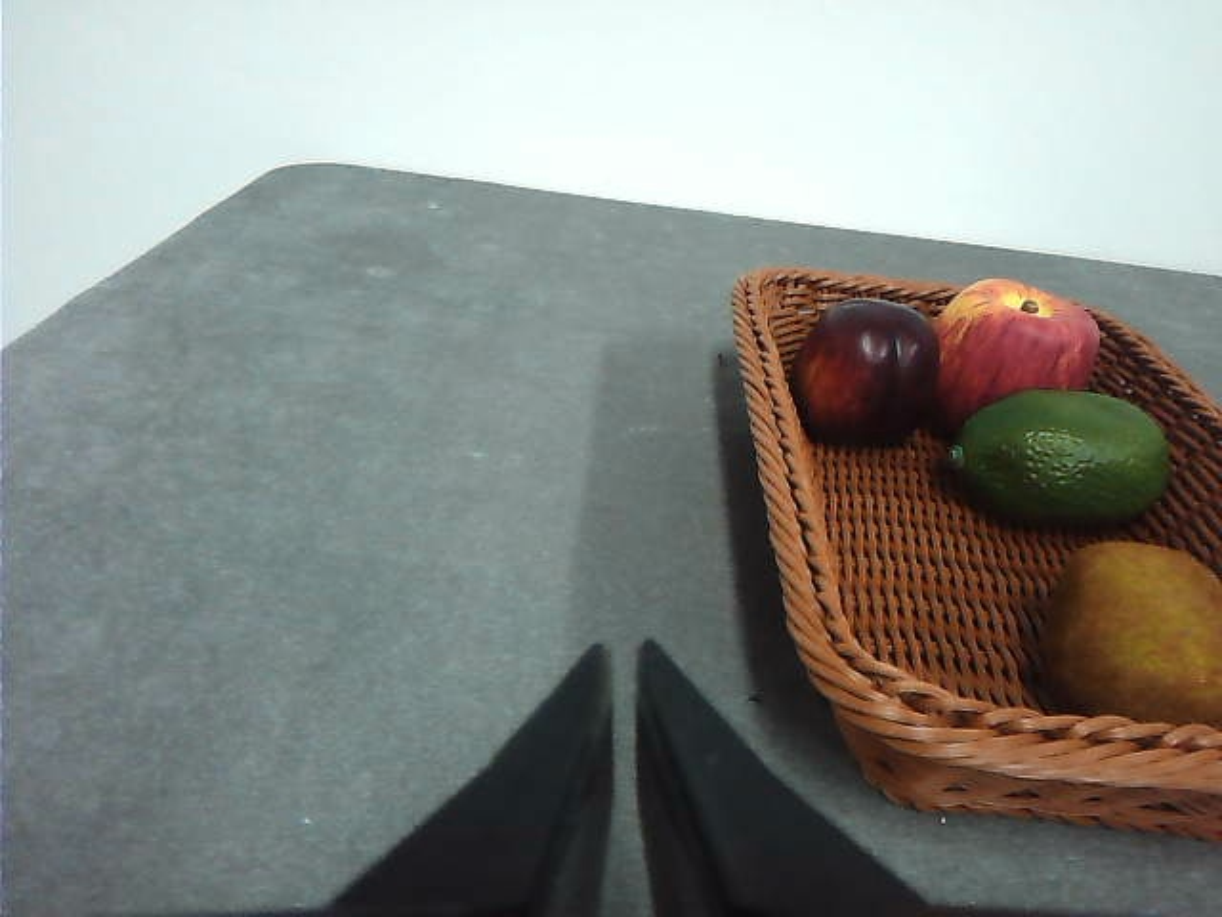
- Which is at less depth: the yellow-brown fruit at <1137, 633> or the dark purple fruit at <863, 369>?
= yellow-brown fruit
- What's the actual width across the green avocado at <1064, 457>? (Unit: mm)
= 53
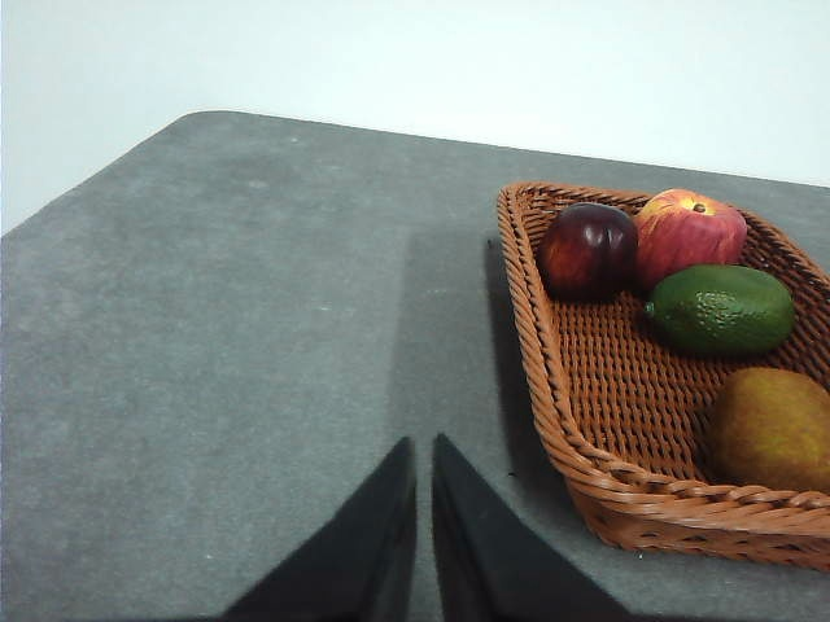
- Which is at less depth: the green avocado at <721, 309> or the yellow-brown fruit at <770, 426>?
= yellow-brown fruit
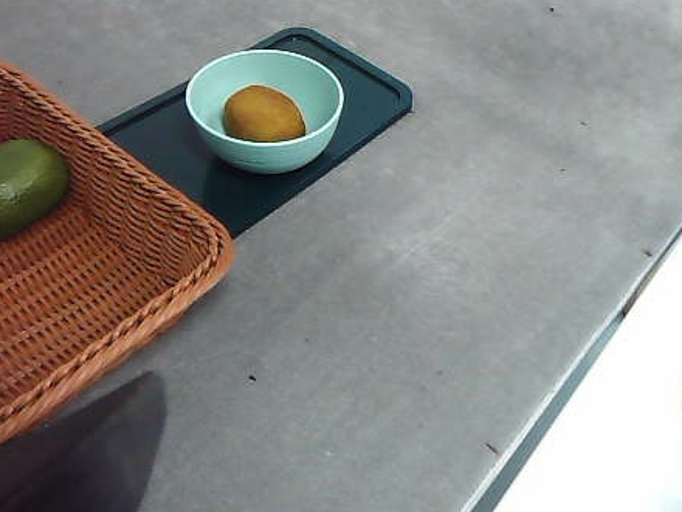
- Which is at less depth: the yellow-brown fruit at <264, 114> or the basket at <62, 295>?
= basket
